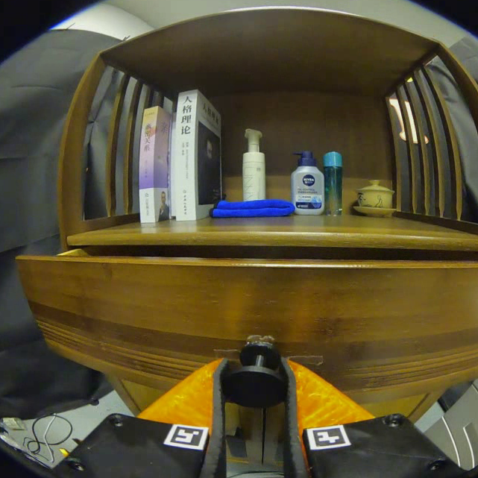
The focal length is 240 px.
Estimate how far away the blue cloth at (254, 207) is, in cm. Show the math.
Real size ≈ 13.4 cm
Edges: (212, 209), (294, 207)
Size in the image = √((294 - 212)² + (209 - 207)²) = 82 px
Depth = focal length × real size / size in the image = 240 × 13.4 / 82 = 39.2 cm
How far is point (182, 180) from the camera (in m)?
0.343
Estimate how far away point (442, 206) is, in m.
0.306
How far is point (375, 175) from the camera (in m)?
0.484
